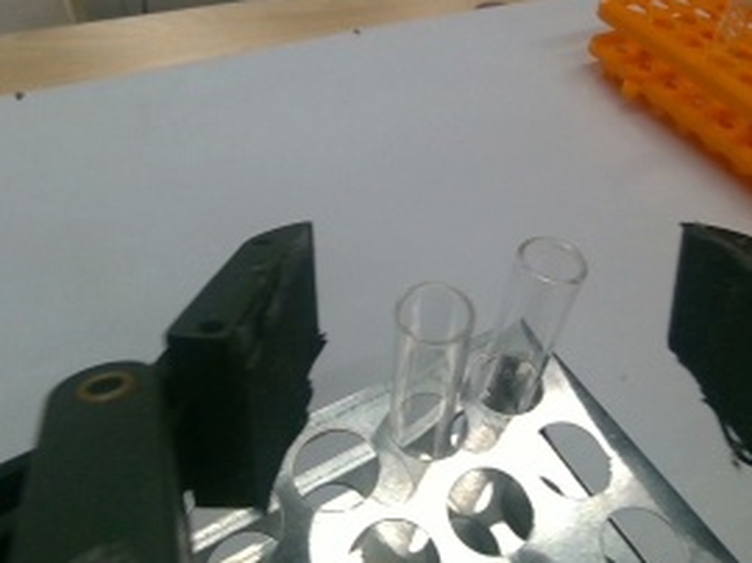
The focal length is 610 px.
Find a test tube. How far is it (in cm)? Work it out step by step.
Pixel: (547, 277)
Endpoints: (499, 313), (555, 336)
Span in pixels = √((555 - 499)² + (336 - 313)²) = 61 px
Actual span ≈ 1.4 cm
Depth = focal length × actual span / span in pixels = 610 × 1.4 / 61 = 14.0 cm
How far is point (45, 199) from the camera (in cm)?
26.7
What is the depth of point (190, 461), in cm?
7.5
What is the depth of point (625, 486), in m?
0.136
